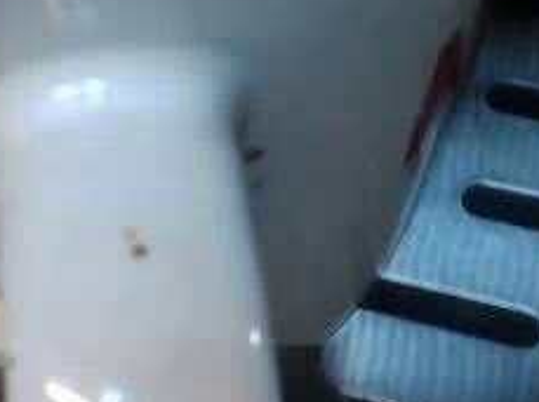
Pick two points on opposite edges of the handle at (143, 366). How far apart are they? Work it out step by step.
Physical size ≈ 1.6 cm
Edge pixels: (7, 378), (272, 356)
Size in the image = √((272 - 7)² + (378 - 356)²) = 266 px
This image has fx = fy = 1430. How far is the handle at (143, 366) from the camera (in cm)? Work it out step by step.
Distance = focal length × physical size / size in the image = 1430 × 1.6 / 266 = 8.6 cm
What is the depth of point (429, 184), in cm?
18.2
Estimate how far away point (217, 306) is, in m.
0.085
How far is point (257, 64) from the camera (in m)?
0.097
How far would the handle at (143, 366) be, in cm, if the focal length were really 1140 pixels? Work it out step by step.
Distance = focal length × physical size / size in the image = 1140 × 1.6 / 266 = 6.9 cm
